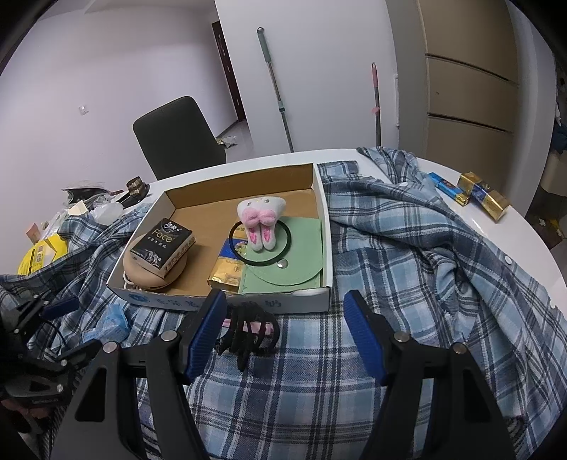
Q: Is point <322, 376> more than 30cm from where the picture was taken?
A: no
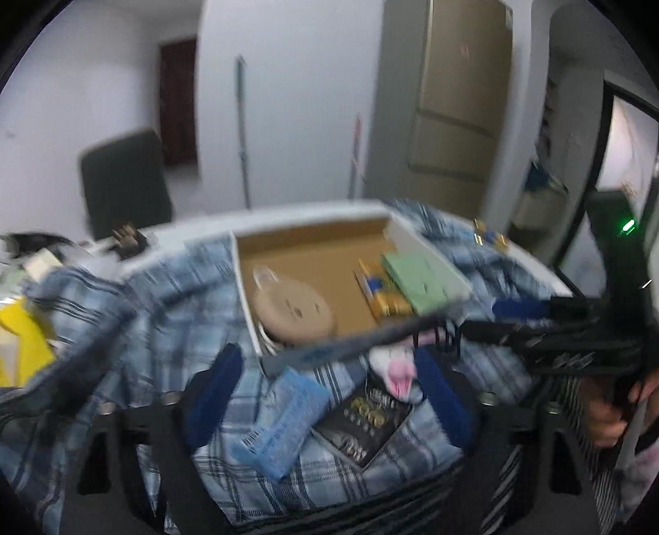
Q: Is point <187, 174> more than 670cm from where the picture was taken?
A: no
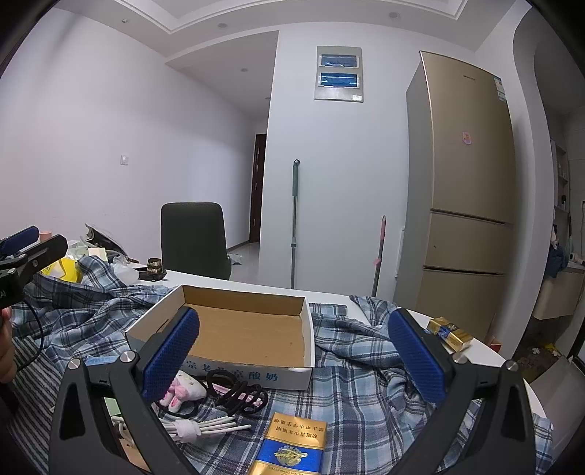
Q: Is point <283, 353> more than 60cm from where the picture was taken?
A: no
